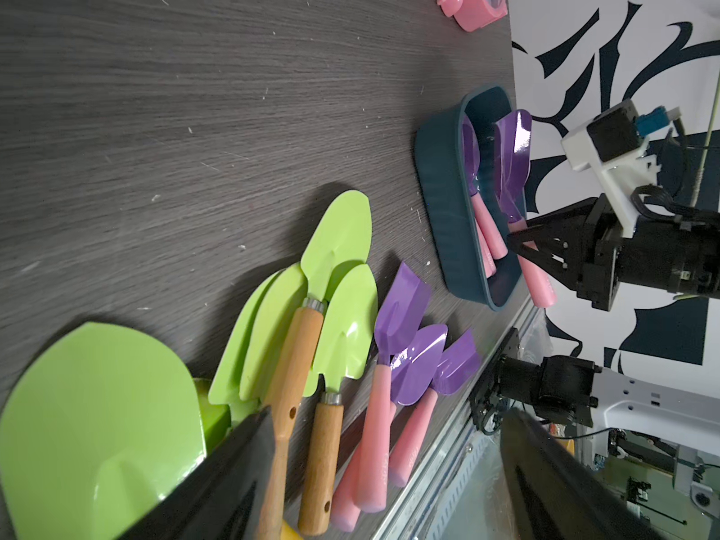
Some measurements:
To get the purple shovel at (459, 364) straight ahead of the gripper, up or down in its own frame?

It's down.

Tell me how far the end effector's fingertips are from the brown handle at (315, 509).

That's about 16.6 centimeters.

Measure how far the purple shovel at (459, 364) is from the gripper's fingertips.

It measures 33.8 centimeters.

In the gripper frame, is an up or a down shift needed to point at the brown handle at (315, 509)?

It's down.

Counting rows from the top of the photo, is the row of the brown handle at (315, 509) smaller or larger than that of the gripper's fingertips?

The row number is larger for the brown handle at (315, 509).

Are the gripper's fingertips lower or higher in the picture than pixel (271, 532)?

The gripper's fingertips are higher in the picture.

